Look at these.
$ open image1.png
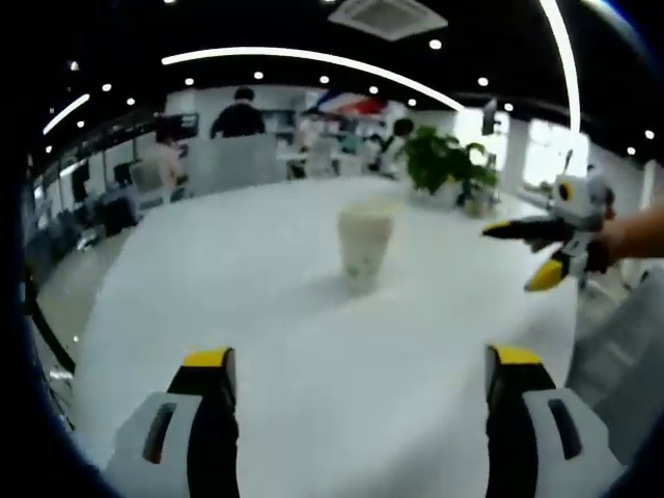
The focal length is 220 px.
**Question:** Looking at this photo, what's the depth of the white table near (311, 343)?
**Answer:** 23.1 cm

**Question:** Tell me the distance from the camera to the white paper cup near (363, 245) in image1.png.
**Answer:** 27.7 cm

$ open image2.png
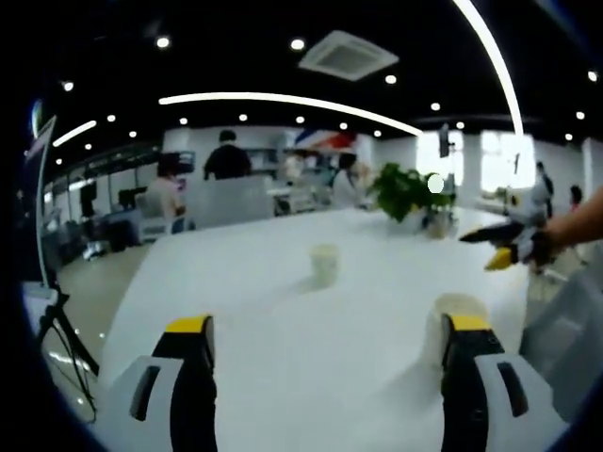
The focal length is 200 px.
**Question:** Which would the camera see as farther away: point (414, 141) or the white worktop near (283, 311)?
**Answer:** point (414, 141)

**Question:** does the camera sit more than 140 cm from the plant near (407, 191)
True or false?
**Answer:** false

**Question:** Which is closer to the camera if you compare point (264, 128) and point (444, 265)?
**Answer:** point (444, 265)

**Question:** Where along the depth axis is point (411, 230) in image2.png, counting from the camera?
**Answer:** 84.0 cm

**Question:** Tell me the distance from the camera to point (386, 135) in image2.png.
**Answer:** 611.6 cm

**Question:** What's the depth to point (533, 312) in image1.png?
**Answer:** 27.7 cm

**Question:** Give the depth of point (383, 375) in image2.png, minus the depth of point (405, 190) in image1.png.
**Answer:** -81.5 cm

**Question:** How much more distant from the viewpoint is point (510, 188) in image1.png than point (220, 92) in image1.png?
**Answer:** 105.3 cm

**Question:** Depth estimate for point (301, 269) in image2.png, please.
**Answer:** 53.1 cm

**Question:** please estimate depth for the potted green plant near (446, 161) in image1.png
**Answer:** 64.9 cm

